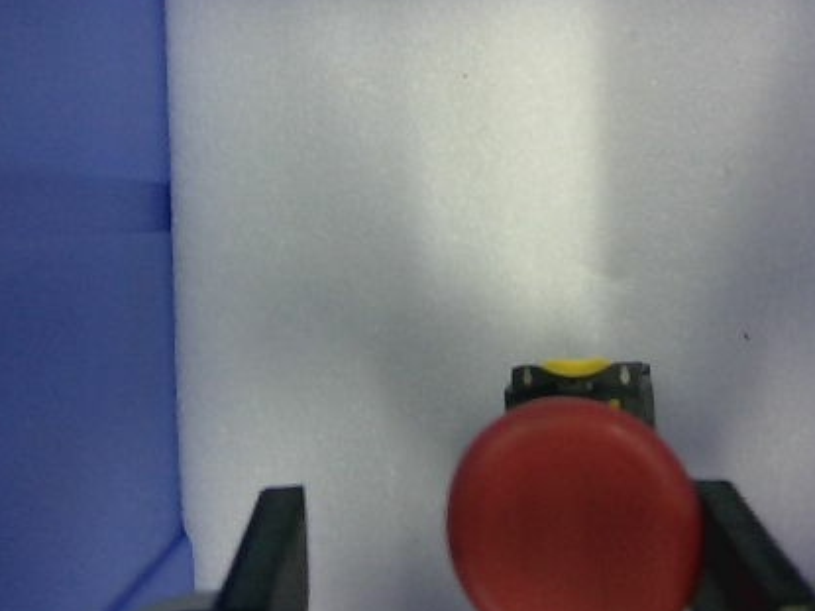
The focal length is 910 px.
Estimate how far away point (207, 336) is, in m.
0.214
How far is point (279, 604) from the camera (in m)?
0.117
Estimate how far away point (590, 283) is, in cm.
21.1
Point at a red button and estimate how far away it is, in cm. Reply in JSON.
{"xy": [572, 505], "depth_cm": 14.5}
